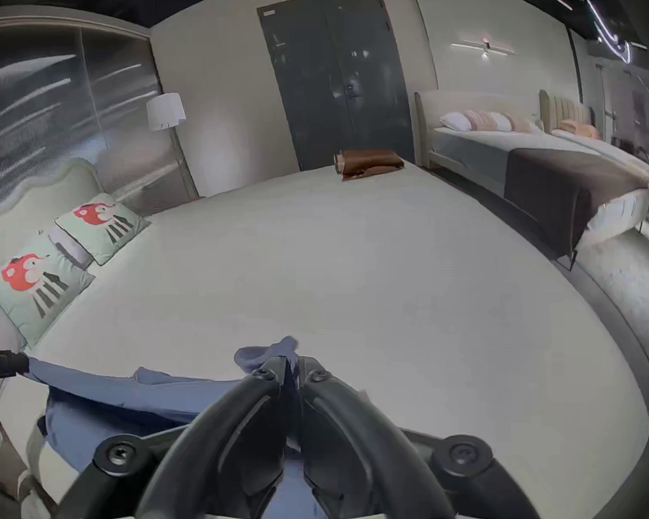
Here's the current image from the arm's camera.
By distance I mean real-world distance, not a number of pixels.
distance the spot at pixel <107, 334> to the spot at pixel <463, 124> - 9.7 feet
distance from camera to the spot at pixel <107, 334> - 1.2 feet
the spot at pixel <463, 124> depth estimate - 6.4 feet
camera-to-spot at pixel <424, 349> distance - 0.9 feet
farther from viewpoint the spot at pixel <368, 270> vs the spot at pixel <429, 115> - the spot at pixel <429, 115>
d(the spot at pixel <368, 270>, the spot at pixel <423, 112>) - 8.8 feet
